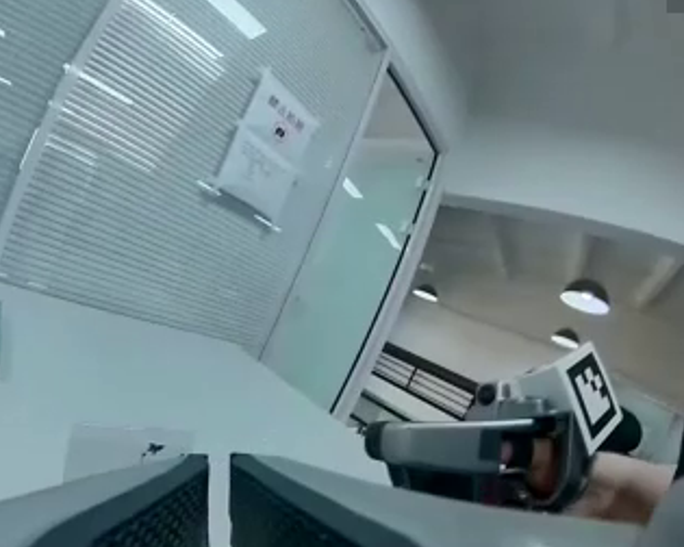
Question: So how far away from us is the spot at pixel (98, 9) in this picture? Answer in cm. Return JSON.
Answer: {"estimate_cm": 60.0}

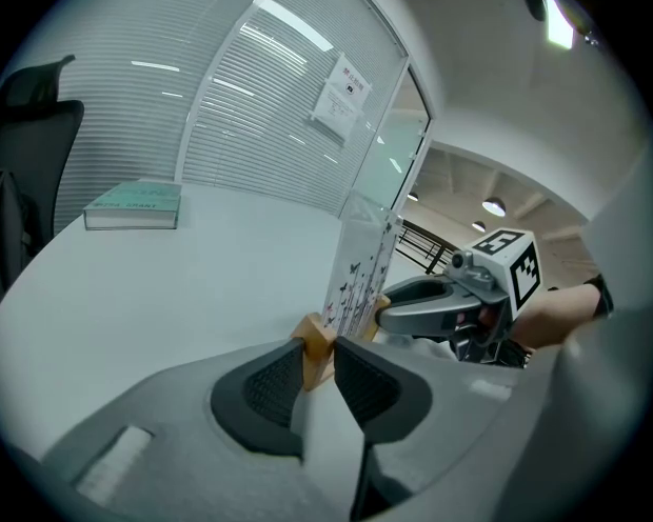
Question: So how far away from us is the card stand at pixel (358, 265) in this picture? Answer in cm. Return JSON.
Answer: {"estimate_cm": 10.3}

